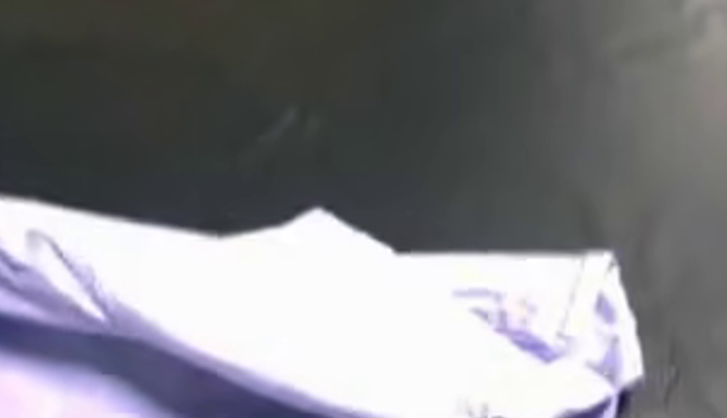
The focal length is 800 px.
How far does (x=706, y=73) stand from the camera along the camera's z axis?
0.441m

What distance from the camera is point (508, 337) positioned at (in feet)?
0.947

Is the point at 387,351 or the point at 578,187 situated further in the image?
the point at 578,187

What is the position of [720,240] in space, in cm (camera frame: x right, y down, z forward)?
(16.2, 1.4, 34.3)

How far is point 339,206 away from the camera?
0.395 metres

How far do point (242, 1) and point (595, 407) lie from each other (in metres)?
0.404

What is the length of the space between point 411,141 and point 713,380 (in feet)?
0.664

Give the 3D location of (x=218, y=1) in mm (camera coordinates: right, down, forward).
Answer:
(-98, -144, 577)

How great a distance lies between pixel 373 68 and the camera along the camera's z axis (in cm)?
48.6

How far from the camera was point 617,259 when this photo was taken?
342 millimetres

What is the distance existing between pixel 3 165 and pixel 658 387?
36.1cm

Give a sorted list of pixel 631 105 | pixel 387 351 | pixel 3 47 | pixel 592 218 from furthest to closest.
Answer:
pixel 3 47, pixel 631 105, pixel 592 218, pixel 387 351

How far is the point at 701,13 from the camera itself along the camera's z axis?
0.488 meters

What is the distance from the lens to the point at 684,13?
0.490 m

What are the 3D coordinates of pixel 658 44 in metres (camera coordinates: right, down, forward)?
(0.179, -0.099, 0.468)

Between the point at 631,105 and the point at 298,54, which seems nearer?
the point at 631,105

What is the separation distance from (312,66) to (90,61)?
14.7 cm

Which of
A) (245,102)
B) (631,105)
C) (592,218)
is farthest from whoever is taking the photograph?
(245,102)

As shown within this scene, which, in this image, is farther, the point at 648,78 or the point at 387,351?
the point at 648,78

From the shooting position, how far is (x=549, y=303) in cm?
30.2

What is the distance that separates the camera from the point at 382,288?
30.1 cm

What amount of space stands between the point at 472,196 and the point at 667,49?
0.571ft
